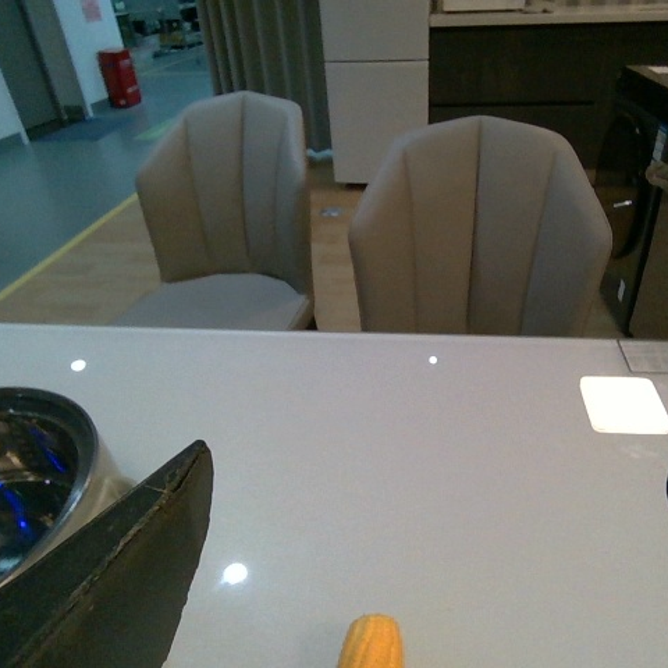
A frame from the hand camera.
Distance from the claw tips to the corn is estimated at 32cm.
